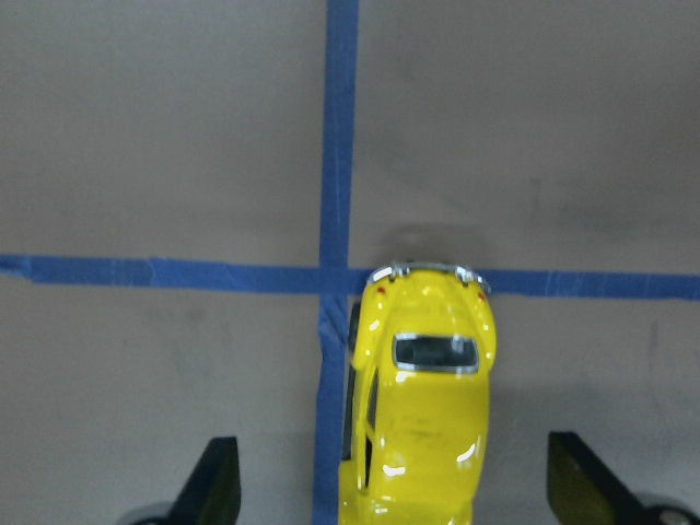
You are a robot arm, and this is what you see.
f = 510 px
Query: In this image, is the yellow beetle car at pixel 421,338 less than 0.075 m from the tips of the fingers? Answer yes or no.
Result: Yes.
